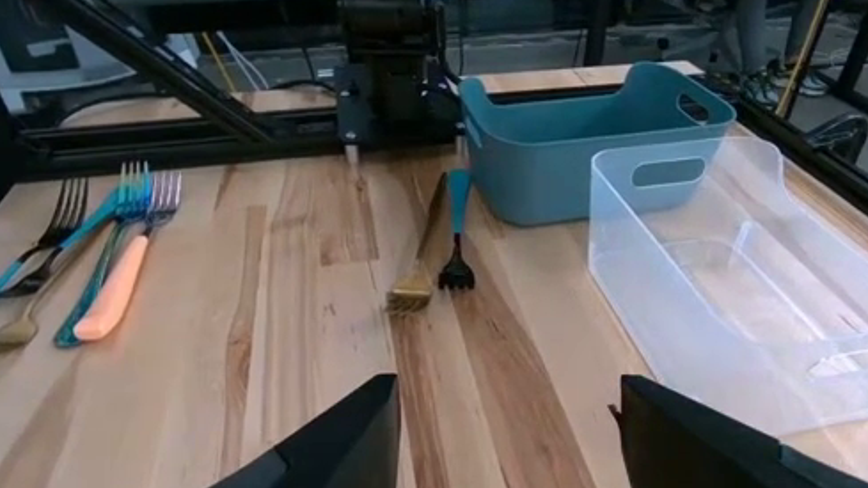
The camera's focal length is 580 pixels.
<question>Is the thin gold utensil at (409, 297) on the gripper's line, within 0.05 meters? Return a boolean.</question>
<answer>false</answer>
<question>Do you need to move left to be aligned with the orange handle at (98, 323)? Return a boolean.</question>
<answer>true</answer>
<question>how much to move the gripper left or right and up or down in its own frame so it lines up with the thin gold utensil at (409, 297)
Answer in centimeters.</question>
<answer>left by 4.7 centimeters; down by 8.3 centimeters</answer>
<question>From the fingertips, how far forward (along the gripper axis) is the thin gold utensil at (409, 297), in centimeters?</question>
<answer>27.0 centimeters</answer>
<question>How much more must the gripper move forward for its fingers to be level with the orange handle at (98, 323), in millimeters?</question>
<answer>236 millimeters</answer>
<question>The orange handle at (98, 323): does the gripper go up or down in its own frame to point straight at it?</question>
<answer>down</answer>
